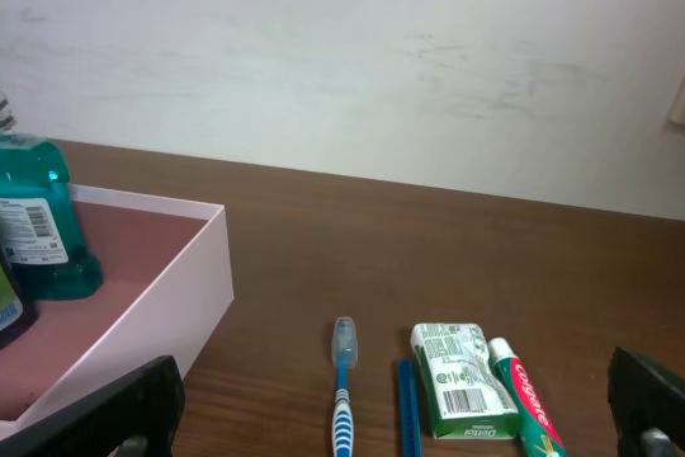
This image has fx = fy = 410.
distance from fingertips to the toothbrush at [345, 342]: 0.216 meters.
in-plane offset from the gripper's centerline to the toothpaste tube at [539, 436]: 0.099 meters right and 0.152 meters down.
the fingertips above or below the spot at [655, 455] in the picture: Above.
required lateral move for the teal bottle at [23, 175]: Left.
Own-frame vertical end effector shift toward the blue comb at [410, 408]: Down.
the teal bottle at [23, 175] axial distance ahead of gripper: 0.192 meters.
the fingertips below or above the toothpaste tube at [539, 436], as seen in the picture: Above.
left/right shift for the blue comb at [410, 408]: 0.020 meters right.
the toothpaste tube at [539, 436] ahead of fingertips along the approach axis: 0.106 meters.
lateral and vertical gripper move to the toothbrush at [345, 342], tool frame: 0.026 meters left and 0.132 meters down.
